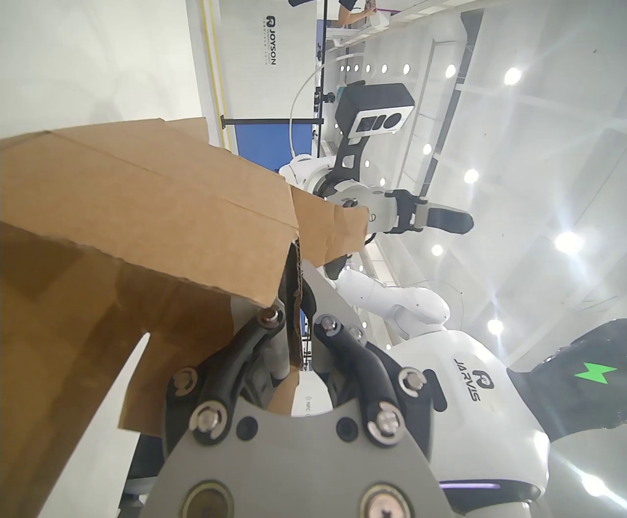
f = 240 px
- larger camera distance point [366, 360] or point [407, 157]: point [407, 157]
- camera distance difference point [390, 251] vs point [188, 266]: 6.10 m
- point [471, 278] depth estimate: 4.58 m
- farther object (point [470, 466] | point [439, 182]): point [439, 182]
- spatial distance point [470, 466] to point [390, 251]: 6.27 m
